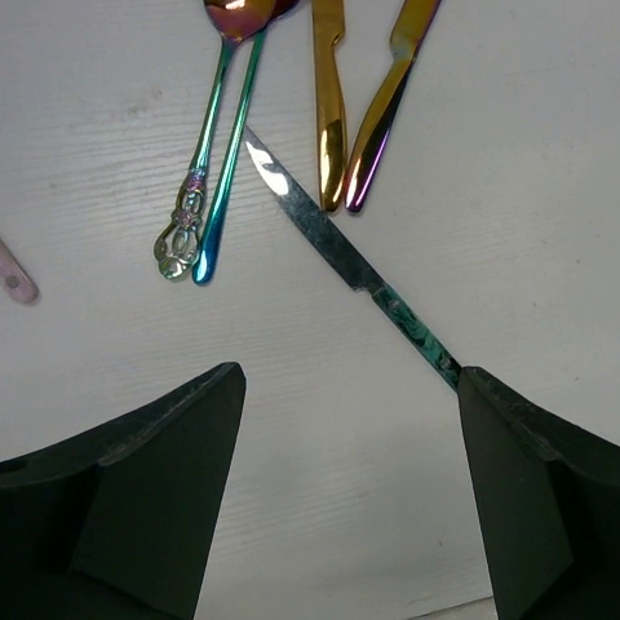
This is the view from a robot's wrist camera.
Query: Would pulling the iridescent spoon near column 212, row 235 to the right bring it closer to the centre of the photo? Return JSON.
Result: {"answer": "yes"}
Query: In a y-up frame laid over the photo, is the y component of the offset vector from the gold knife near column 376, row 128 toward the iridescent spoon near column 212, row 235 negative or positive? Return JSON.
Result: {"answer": "negative"}
